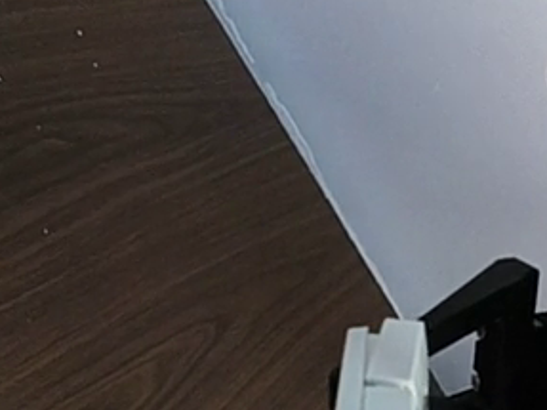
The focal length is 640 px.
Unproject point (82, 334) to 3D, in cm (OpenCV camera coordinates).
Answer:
(-13.5, 8.6, 43.0)

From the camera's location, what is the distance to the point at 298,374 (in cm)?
56.0

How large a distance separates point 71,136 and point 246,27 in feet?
1.18

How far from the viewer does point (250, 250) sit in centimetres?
59.6

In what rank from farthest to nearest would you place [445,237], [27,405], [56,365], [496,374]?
[445,237], [56,365], [27,405], [496,374]

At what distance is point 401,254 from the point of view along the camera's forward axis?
771 mm

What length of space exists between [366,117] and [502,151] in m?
0.17

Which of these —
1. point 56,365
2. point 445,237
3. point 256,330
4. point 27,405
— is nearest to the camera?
point 27,405

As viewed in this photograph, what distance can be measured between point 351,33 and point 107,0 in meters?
0.28

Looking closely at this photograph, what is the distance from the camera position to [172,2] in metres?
0.70

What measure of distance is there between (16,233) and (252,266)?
229mm

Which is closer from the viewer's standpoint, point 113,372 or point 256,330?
point 113,372

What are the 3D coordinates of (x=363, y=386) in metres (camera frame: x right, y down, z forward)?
(0.017, 0.034, 0.117)

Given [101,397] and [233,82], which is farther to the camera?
[233,82]

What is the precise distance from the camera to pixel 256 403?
50.8 centimetres

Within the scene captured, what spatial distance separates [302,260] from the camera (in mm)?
645

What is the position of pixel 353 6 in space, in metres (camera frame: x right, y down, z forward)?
(0.087, -0.232, 0.723)

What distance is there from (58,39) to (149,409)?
331 mm

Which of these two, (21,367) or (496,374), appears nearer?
(496,374)

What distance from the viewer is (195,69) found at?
0.67m

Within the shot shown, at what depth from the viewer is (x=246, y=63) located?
74.9cm

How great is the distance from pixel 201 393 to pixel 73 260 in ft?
0.46

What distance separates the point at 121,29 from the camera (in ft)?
2.02
